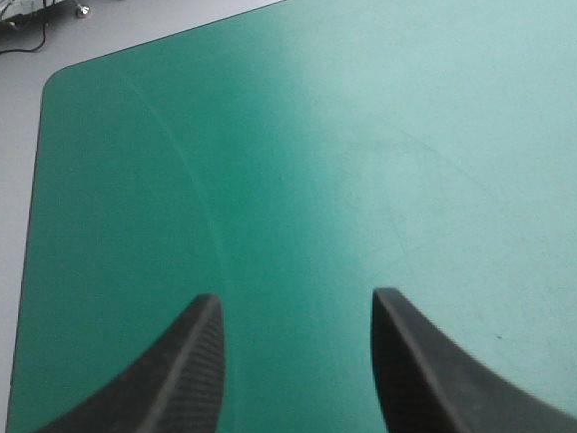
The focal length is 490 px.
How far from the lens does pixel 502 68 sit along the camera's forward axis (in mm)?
472

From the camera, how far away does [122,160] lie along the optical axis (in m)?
0.521

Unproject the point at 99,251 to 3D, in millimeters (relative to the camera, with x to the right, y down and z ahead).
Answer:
(-180, 34, 475)

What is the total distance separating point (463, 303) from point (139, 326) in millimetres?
268

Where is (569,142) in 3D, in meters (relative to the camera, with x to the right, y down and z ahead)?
(0.240, -0.064, 0.423)

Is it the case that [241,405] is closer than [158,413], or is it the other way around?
[158,413]

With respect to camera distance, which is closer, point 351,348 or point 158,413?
point 158,413

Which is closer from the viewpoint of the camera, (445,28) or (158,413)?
(158,413)

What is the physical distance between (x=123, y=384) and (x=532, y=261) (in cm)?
37.3

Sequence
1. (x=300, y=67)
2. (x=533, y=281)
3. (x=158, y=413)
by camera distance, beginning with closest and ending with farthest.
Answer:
(x=158, y=413)
(x=533, y=281)
(x=300, y=67)

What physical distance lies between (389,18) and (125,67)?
312 mm

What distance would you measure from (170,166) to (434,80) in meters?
0.278

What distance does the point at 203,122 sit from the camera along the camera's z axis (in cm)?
52.1

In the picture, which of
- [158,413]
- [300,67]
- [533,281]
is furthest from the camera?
[300,67]

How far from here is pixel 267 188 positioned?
1.532 feet

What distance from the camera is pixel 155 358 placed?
88mm

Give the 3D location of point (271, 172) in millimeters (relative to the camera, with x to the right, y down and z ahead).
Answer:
(-17, -43, 474)

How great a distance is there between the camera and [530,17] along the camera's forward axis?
0.493 metres

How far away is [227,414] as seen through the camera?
15.10 inches

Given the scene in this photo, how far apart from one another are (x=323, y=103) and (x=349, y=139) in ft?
0.178

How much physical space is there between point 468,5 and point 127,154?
1.293 feet

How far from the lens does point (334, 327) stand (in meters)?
0.395

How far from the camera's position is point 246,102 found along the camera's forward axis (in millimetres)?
522
